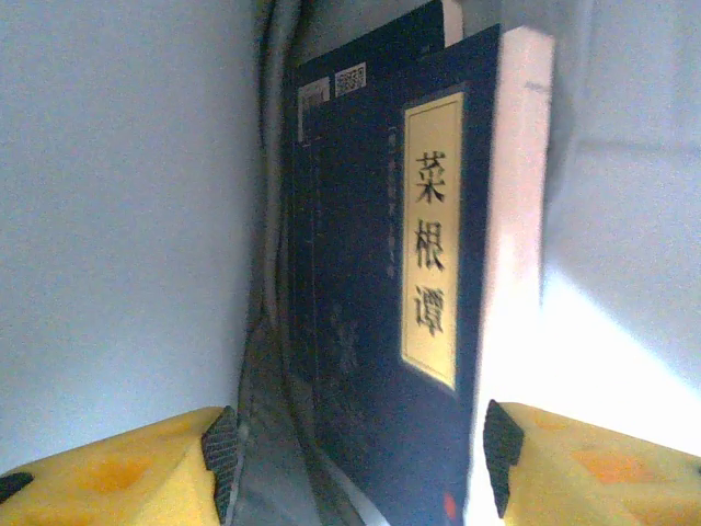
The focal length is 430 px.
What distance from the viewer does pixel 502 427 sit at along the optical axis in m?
0.08

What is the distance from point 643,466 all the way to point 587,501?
0.63 inches

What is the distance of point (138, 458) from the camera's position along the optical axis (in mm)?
69

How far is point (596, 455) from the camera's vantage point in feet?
0.22

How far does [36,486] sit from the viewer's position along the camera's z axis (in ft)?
0.20

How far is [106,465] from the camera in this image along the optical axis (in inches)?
2.69

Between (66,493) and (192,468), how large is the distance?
0.02 m

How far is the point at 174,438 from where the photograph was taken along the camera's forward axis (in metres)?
0.07

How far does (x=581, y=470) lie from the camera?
0.204ft

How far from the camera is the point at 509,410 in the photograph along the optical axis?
82 millimetres

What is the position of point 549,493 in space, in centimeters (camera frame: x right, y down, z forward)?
(3.0, 3.4, 6.4)

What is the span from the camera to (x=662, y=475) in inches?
2.40

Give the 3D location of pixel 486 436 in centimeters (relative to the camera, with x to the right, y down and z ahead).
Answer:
(2.9, 3.6, 9.1)

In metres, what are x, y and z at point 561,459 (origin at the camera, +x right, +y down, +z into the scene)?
(0.032, 0.029, 0.065)
